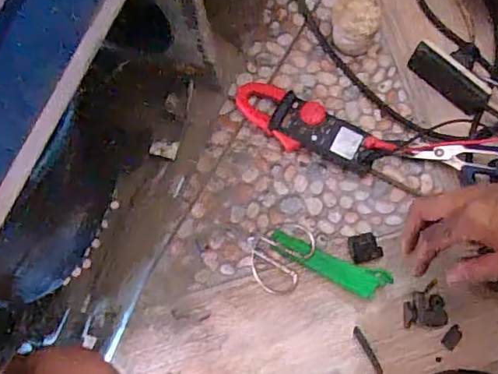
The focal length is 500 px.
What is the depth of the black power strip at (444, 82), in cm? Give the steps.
Opposite edges: (413, 50), (487, 106)
Real size ≈ 11.1 cm
Size in pixels = √((487 - 413)² + (106 - 50)²) = 93 px
Distance = focal length · real size / size in pixels = 500 · 11.1 / 93 = 59.7 cm
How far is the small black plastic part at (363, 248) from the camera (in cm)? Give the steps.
Opposite edges: (349, 255), (382, 247)
Real size ≈ 3.7 cm
Size in pixels = √((382 - 349)² + (255 - 247)²) = 34 px
Distance = focal length · real size / size in pixels = 500 · 3.7 / 34 = 54.4 cm
